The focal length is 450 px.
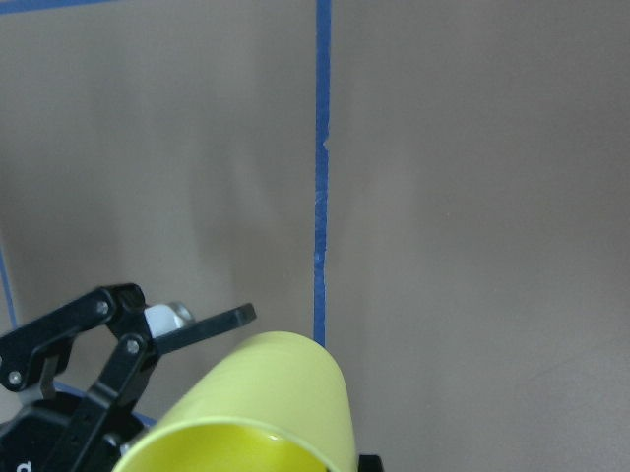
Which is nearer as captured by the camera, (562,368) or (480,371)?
(562,368)

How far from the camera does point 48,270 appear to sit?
0.477 metres

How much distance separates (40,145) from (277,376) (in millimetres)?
401

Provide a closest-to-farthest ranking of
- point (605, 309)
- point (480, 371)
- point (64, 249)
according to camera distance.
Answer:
point (605, 309)
point (480, 371)
point (64, 249)

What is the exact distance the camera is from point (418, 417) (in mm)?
333

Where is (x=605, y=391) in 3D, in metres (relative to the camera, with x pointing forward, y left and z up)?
(0.273, -0.175, -0.095)

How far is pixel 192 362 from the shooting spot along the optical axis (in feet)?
1.384

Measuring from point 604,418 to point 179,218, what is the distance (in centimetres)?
33.3

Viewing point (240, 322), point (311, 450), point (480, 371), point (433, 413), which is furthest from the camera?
point (433, 413)

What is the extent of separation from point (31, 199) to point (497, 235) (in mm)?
437

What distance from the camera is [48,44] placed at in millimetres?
389

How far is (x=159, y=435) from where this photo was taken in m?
0.123

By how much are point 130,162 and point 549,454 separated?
1.260ft

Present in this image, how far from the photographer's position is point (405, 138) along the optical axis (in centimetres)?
28.2

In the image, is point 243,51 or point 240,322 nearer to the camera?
point 240,322

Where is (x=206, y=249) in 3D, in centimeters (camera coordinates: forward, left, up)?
(37.6, 9.0, -1.2)

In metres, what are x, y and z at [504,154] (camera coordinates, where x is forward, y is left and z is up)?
(0.261, -0.109, 0.046)

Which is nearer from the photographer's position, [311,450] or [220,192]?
[311,450]

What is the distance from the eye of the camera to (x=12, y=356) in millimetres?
198

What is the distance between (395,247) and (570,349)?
4.80 inches

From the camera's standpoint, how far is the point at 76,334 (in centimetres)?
20.4

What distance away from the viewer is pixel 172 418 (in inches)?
4.95

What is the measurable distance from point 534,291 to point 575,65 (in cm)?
12.9
